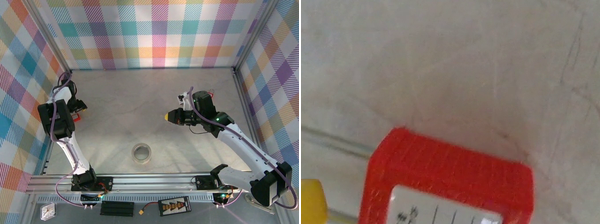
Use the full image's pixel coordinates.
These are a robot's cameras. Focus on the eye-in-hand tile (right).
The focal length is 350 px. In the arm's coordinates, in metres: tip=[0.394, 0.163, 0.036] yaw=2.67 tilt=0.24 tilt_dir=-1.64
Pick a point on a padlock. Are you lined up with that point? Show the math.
Padlock: at (444, 207)
Spot straight below the gripper: (477, 197)
Gap right in the picture ~ -0.009 m
Gap up in the picture ~ -0.005 m
Picture right, in the arm's axes = (cos(yaw), sin(yaw)) = (cos(2.67), sin(2.67)) = (-0.891, 0.454)
Picture up, in the arm's axes = (-sin(yaw), cos(yaw)) = (-0.454, -0.891)
Move = gap right * picture right + gap up * picture up = -0.009 * (-0.891, 0.454) + (-0.005) * (-0.454, -0.891) = (0.010, 0.000) m
Target = tip + move = (0.394, 0.163) + (0.010, 0.000) = (0.404, 0.163) m
Distance to move = sqrt(0.010**2 + 0.000**2) = 0.010 m
Lined up (within 0.02 m)? 0.010 < 0.02, so yes
